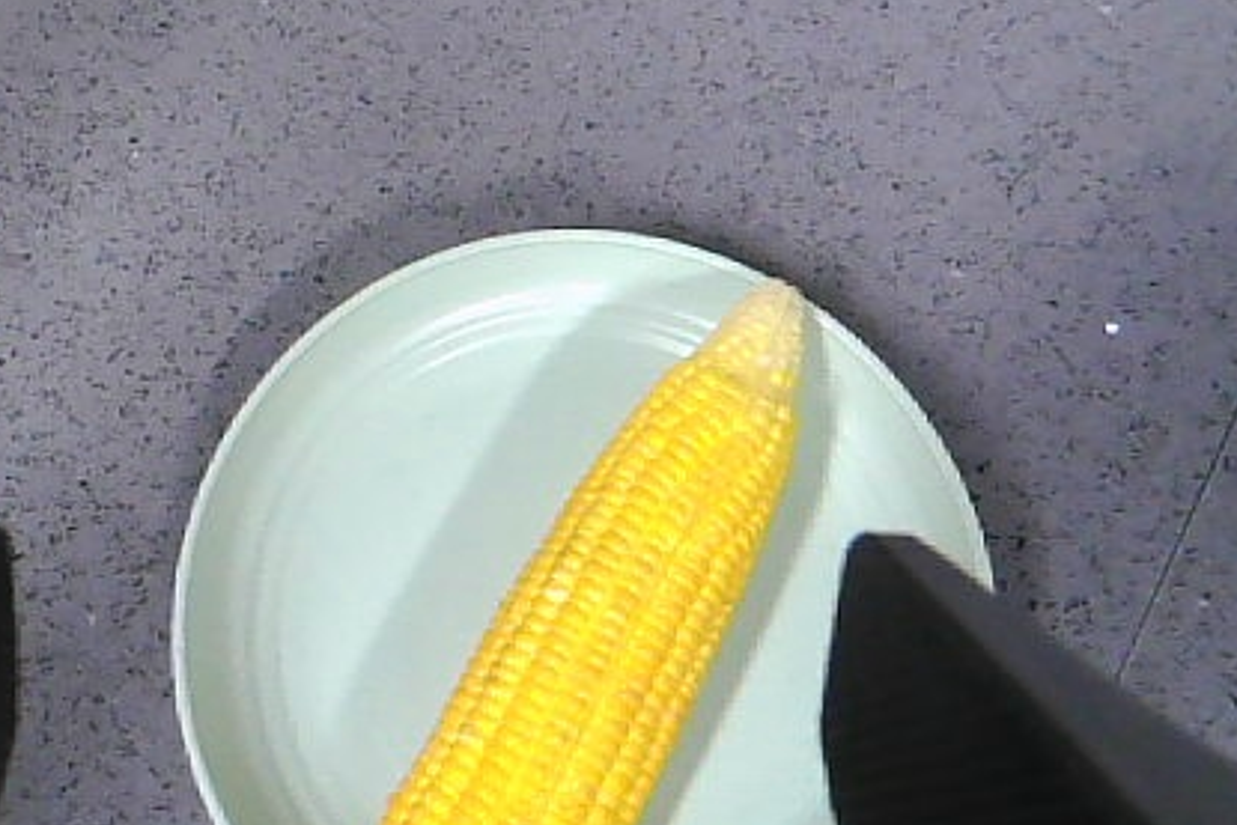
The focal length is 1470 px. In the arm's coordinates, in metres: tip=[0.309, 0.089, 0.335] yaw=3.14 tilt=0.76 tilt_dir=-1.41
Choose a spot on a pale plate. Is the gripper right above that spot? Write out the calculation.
Pale plate: at (391, 472)
Where the gripper would land: (574, 782)
Gap right in the picture ≈ -0.048 m
Gap up in the picture ≈ 0.080 m
Picture right, in the arm's axes = (cos(yaw), sin(yaw)) = (cos(3.14), sin(3.14)) = (-1.000, 0.002)
Picture up, in the arm's axes = (-sin(yaw), cos(yaw)) = (-0.002, -1.000)
Move = gap right · picture right + gap up · picture up = -0.048 · (-1.000, 0.002) + 0.080 · (-0.002, -1.000) = (0.048, -0.080) m
Target = tip + move = (0.309, 0.089) + (0.048, -0.080) = (0.357, 0.009) m
Length of the move = √(0.048² + (-0.080)²) = 0.093 m
Lined up (within 0.02 m)? 0.093 ≥ 0.02, so no
